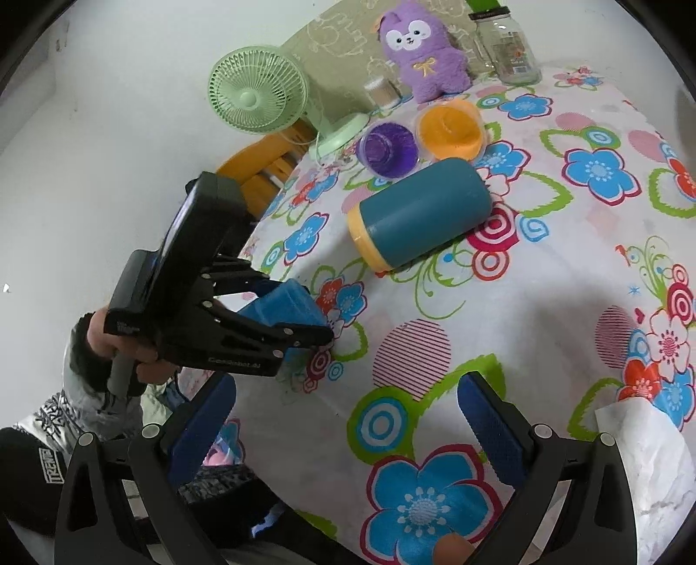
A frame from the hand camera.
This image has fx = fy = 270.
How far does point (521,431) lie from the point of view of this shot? Roughly 6.3 centimetres from the viewpoint.
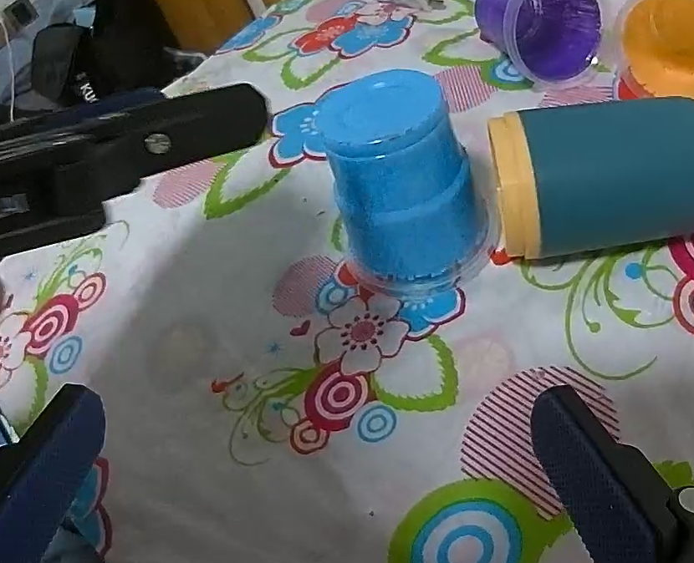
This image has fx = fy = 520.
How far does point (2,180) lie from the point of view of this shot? Roughly 8.7 centimetres from the viewpoint.
